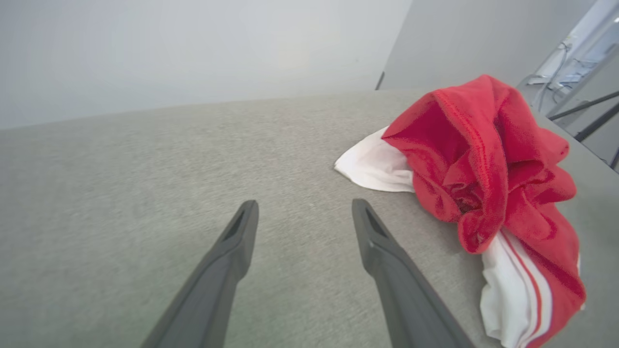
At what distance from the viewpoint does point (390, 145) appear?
0.270 metres

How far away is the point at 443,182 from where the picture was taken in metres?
0.211

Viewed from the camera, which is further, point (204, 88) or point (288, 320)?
point (204, 88)

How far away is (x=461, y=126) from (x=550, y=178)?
9.7cm

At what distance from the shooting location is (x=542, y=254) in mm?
180

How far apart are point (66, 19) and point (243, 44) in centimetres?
27.4

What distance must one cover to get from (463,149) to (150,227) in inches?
10.59

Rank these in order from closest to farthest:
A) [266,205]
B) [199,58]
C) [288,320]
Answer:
[288,320] < [266,205] < [199,58]

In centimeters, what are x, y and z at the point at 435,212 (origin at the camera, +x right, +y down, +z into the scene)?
(11.9, 4.2, 22.0)

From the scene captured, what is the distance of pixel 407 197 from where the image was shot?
245 mm

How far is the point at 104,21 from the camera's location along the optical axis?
35.0 cm

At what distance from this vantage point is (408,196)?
247 millimetres

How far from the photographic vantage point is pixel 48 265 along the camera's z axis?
0.149 m

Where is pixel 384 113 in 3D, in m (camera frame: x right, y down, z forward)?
(0.114, -0.082, 0.358)

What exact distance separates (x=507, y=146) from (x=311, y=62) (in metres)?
0.468

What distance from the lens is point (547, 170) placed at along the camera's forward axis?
188 mm

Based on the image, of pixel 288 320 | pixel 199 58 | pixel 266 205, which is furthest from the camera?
pixel 199 58

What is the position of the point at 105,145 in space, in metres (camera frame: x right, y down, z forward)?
(-0.207, -0.022, 0.233)

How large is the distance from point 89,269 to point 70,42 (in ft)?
1.323

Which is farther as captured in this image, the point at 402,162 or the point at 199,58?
the point at 199,58

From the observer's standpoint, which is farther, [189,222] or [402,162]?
[402,162]

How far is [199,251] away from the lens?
172mm

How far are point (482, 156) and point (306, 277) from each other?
0.157 meters
